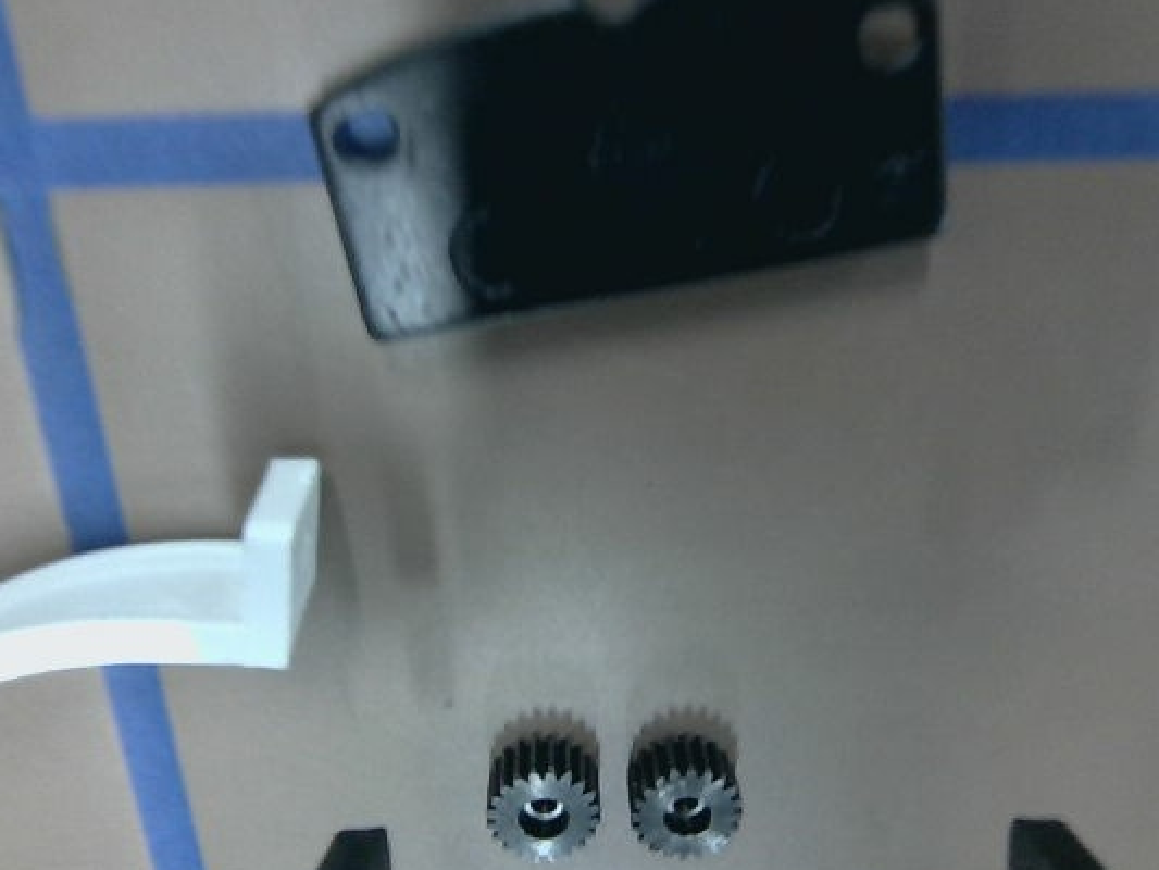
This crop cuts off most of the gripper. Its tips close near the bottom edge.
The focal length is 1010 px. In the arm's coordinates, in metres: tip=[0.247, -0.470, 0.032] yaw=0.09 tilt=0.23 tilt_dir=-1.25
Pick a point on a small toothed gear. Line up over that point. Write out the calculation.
Small toothed gear: pixel (683, 790)
Spot straight below the gripper: (669, 719)
Gap right in the picture ≈ 0.001 m
Gap up in the picture ≈ -0.011 m
Picture right, in the arm's axes = (cos(yaw), sin(yaw)) = (cos(0.09), sin(0.09)) = (0.996, 0.090)
Picture up, in the arm's axes = (-sin(yaw), cos(yaw)) = (-0.090, 0.996)
Move = gap right × picture right + gap up × picture up = 0.001 × (0.996, 0.090) + (-0.011) × (-0.090, 0.996) = (0.002, -0.011) m
New position = tip + move = (0.247, -0.470) + (0.002, -0.011) = (0.249, -0.481) m
Length of the move = √(0.002² + (-0.011)²) = 0.011 m
Already lined up (within 0.02 m)? 0.011 < 0.02, so yes
